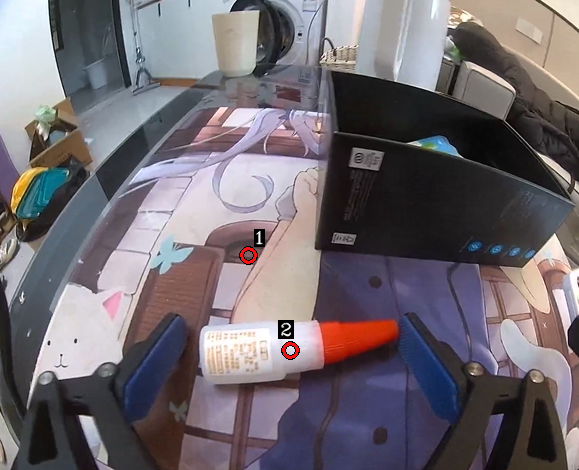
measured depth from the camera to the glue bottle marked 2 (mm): 92
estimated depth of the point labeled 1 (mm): 143
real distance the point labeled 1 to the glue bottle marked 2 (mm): 65
